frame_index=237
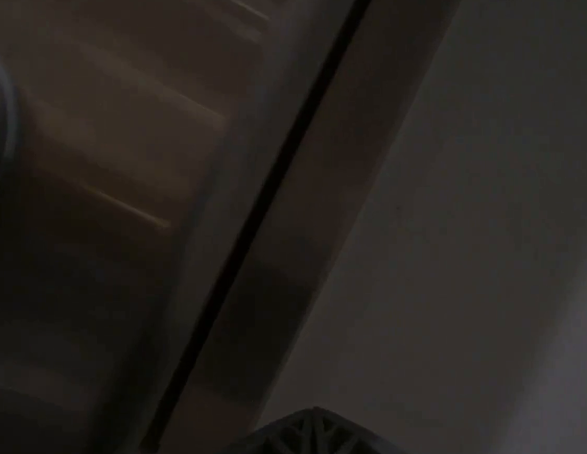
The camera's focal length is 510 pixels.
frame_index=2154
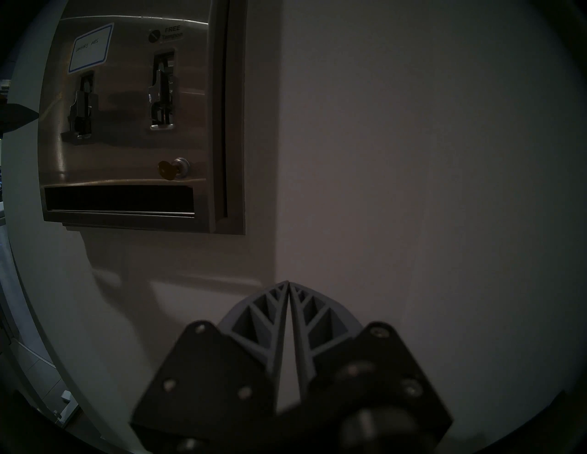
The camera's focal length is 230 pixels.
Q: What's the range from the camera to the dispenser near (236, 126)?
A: about 27.6 cm
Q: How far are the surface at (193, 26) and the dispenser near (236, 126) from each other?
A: about 12.6 cm
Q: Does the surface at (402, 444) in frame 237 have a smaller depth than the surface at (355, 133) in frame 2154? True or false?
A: true
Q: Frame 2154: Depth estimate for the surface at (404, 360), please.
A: about 6.1 cm
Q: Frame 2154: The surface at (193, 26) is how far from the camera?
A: about 20.8 cm
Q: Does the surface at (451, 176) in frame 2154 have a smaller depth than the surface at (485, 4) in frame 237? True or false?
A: false
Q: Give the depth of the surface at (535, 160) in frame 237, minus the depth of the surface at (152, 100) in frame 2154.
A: -6.6 cm
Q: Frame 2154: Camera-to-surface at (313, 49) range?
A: about 25.5 cm
